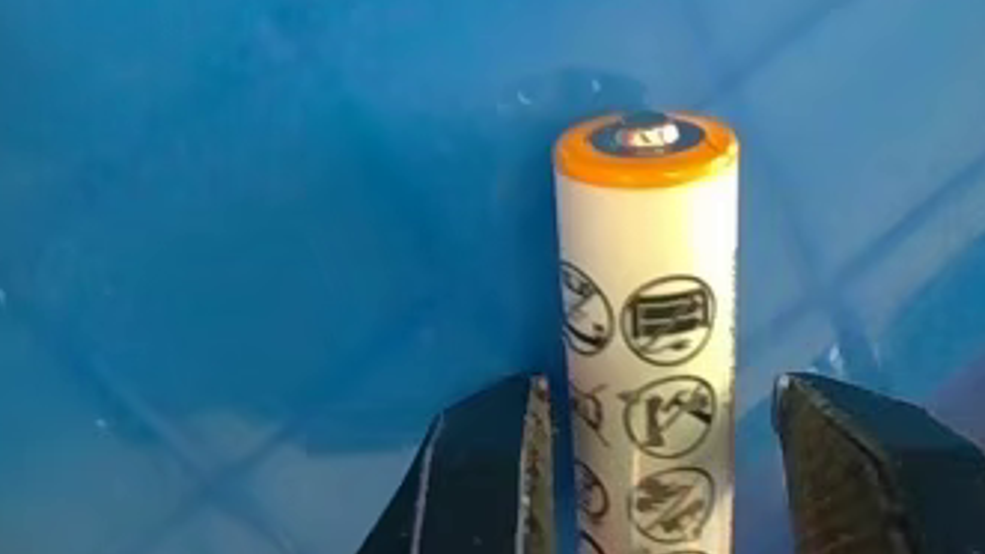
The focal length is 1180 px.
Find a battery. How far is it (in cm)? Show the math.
Location: (644, 382)
Endpoints: (569, 387), (733, 387)
Size in the image = 733 - 569 = 164 px
Actual size: about 1.3 cm
Depth = focal length * actual size / size in the image = 1180 * 1.3 / 164 = 9.4 cm
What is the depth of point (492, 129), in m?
0.09
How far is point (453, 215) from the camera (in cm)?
9.4
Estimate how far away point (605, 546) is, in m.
0.10
